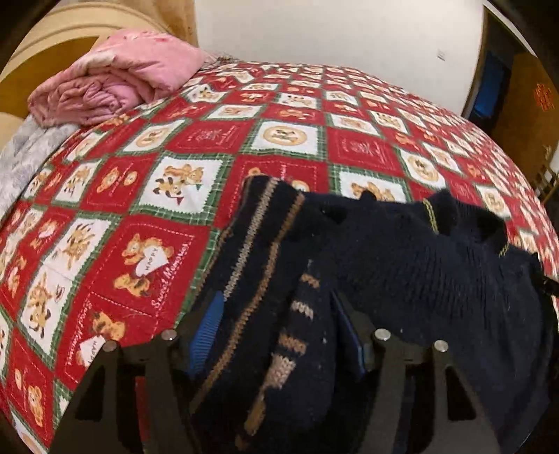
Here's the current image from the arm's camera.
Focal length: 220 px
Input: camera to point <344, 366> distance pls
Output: 77 mm
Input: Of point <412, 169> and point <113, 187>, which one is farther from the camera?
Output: point <412, 169>
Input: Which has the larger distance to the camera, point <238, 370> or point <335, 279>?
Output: point <335, 279>
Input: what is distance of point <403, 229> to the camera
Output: 127 mm
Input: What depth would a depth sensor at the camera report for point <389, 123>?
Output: 339 mm
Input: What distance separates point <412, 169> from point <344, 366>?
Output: 252 mm
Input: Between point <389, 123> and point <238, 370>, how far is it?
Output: 463 mm
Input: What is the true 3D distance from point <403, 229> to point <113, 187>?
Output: 282 mm
